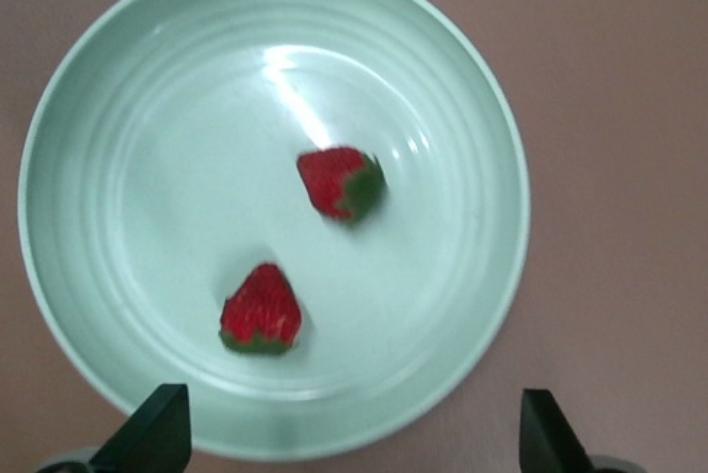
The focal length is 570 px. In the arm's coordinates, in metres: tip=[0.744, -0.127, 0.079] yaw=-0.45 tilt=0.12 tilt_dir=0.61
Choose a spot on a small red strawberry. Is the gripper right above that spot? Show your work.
Small red strawberry: pixel (262, 318)
Where the gripper would land: (356, 360)
Gap right in the picture ~ -0.035 m
Gap up in the picture ~ 0.023 m
Picture right, in the arm's axes = (cos(yaw), sin(yaw)) = (cos(-0.45), sin(-0.45)) = (0.900, -0.435)
Picture up, in the arm's axes = (-sin(yaw), cos(yaw)) = (0.435, 0.900)
Move = gap right * picture right + gap up * picture up = -0.035 * (0.900, -0.435) + 0.023 * (0.435, 0.900) = (-0.021, 0.036) m
Target = tip + move = (0.744, -0.127) + (-0.021, 0.036) = (0.723, -0.091) m
Distance to move = sqrt((-0.021)**2 + 0.036**2) = 0.042 m
Lined up (within 0.02 m)? 0.042 >= 0.02, so no
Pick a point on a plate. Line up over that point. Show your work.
Plate: pixel (246, 61)
Where the gripper would land: (356, 360)
Gap right in the picture ~ -0.043 m
Gap up in the picture ~ 0.127 m
Picture right, in the arm's axes = (cos(yaw), sin(yaw)) = (cos(-0.45), sin(-0.45)) = (0.900, -0.435)
Picture up, in the arm's axes = (-sin(yaw), cos(yaw)) = (0.435, 0.900)
Move = gap right * picture right + gap up * picture up = -0.043 * (0.900, -0.435) + 0.127 * (0.435, 0.900) = (0.017, 0.133) m
Target = tip + move = (0.744, -0.127) + (0.017, 0.133) = (0.761, 0.006) m
Distance to move = sqrt(0.017**2 + 0.133**2) = 0.134 m
Already lined up (within 0.02 m)? 0.134 >= 0.02, so no
